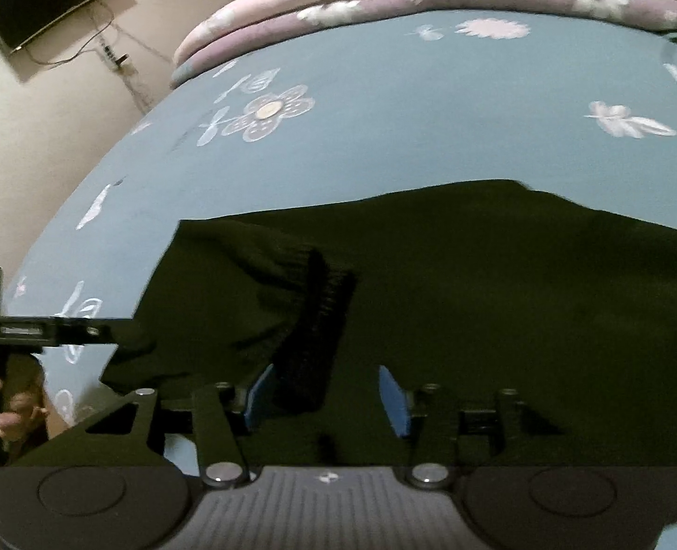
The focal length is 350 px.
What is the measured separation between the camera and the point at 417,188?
1.014ft

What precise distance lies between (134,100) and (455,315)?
5.903ft

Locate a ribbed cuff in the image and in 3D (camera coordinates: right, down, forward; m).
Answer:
[321,315], at (-0.012, 0.028, 0.243)

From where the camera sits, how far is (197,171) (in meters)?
0.496

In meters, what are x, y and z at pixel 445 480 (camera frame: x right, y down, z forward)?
(0.019, 0.036, 0.052)

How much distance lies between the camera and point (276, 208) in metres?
0.364

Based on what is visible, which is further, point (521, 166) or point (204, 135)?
point (204, 135)

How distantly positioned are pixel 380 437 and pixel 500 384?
7.7 cm

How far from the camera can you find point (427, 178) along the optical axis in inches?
12.25

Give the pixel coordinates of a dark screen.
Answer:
(44, 5)

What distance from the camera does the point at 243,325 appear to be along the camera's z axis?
0.873 feet

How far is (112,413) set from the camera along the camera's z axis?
7.0cm

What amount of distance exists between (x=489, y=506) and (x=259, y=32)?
1157 mm

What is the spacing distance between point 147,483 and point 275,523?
0.96 inches

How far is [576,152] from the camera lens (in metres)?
0.269

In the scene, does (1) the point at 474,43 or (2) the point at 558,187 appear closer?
(2) the point at 558,187

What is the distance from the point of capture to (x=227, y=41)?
0.913 metres

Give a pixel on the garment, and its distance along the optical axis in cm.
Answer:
[503, 273], 21.8 cm

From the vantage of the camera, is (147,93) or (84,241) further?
(147,93)

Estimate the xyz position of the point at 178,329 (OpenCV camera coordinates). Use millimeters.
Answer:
(-146, 49, 292)
